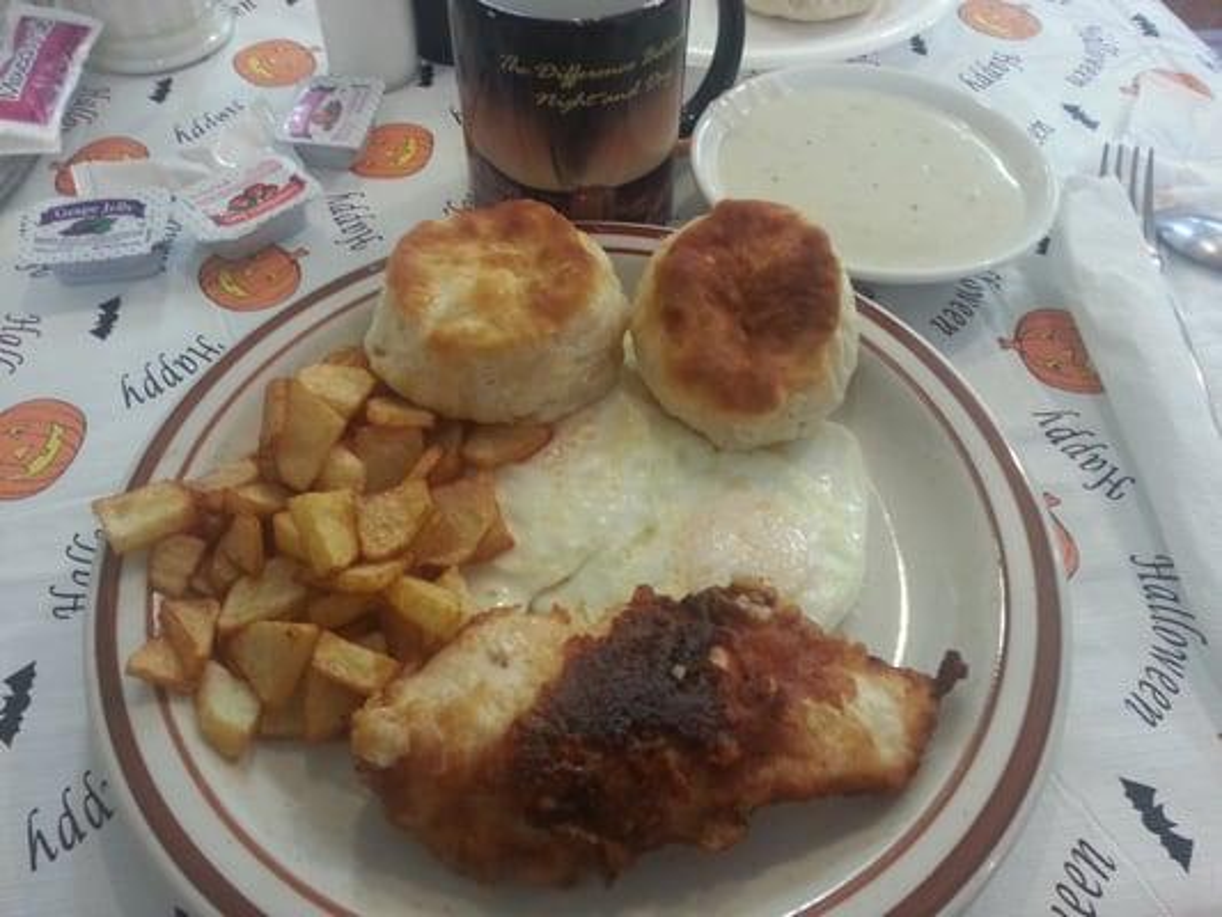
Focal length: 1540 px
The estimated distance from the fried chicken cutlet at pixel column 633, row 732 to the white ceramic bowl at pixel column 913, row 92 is 31 cm.
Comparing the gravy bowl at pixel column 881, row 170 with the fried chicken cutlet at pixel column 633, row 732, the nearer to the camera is the fried chicken cutlet.
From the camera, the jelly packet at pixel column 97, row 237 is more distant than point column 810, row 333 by 8 cm.
